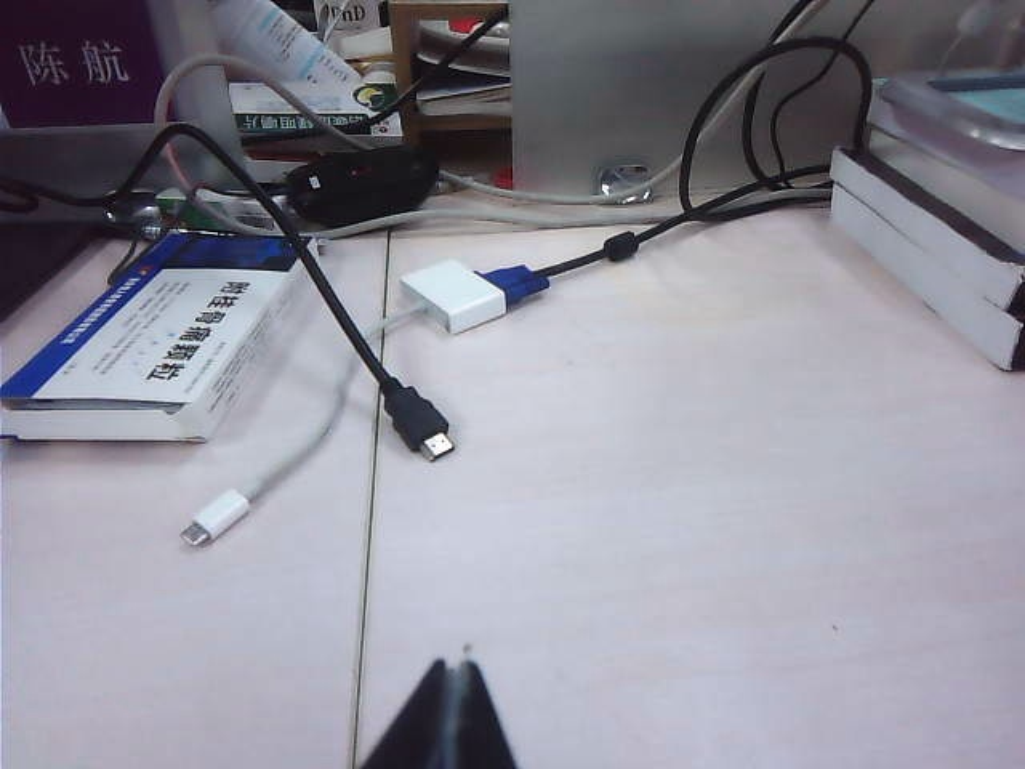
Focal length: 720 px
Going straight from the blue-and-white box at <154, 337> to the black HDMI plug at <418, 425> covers 15.5 cm.
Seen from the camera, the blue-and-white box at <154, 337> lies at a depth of 37.6 cm.
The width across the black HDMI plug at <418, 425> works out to 2.1 cm.
